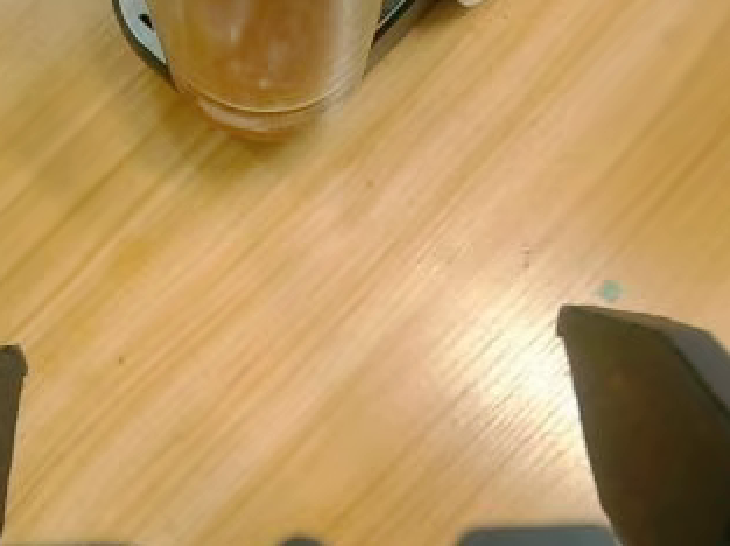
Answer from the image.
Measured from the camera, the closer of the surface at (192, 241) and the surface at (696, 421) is the surface at (696, 421).
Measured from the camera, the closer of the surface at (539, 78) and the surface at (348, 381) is the surface at (348, 381).
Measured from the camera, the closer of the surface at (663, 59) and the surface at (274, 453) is the surface at (274, 453).
